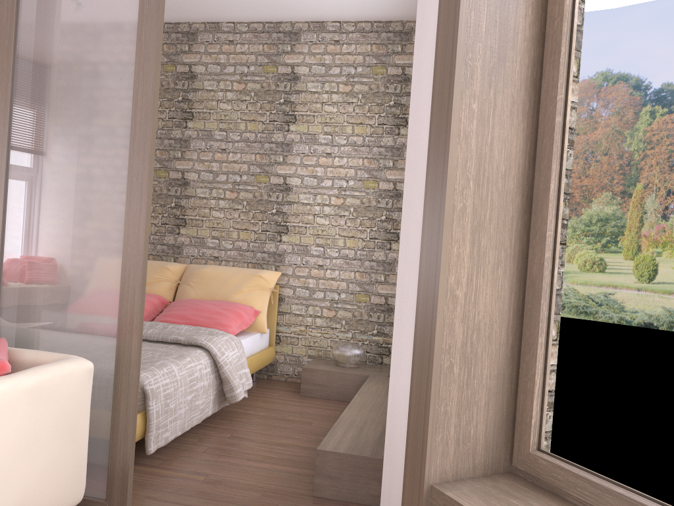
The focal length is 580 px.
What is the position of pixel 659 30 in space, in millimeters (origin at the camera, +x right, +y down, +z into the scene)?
(958, -661, 1736)

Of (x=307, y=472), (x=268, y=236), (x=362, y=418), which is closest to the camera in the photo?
(x=307, y=472)

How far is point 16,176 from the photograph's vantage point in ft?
8.50

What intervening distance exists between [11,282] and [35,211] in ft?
1.11

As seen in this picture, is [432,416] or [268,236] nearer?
[432,416]

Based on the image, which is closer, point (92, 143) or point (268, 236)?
point (92, 143)

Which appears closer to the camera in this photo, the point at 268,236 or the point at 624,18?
the point at 624,18

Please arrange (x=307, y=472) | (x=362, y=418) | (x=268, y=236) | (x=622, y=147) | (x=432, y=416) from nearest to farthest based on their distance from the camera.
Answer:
(x=622, y=147), (x=432, y=416), (x=307, y=472), (x=362, y=418), (x=268, y=236)

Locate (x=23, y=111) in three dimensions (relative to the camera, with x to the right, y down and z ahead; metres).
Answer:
(-1.39, -0.63, 2.58)

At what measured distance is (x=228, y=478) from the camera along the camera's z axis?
306 centimetres

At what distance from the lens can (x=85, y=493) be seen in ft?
8.28

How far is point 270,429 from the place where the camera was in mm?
3895

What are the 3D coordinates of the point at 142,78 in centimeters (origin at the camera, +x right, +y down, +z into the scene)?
(-82, -73, 245)

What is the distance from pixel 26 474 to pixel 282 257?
3.43 metres

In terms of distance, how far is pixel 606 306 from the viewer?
72.3 inches

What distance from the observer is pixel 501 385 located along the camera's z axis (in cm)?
210

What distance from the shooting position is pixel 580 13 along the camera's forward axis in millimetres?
1988

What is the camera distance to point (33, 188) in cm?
257

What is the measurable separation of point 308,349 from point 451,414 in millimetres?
3317

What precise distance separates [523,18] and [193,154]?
12.9ft

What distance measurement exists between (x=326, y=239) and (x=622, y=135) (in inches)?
139

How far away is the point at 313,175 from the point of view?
17.1 feet

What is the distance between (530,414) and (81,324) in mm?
1863
